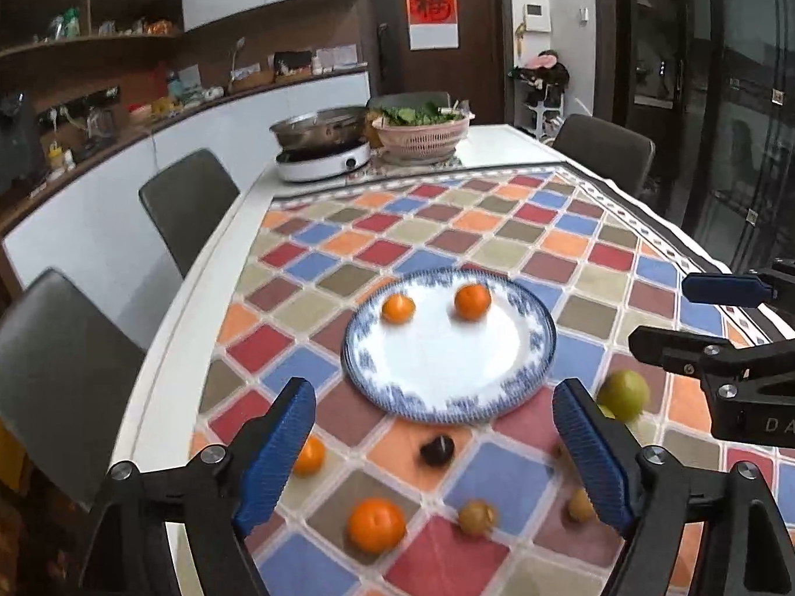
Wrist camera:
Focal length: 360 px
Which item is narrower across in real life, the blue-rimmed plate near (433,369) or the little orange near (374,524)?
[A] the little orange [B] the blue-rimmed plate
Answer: A
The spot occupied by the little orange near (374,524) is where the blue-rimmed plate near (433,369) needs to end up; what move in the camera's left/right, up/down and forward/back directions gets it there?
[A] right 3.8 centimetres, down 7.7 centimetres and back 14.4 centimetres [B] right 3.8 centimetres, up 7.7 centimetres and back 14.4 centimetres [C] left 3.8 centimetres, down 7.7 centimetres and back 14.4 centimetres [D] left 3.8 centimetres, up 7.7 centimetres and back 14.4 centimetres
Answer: C
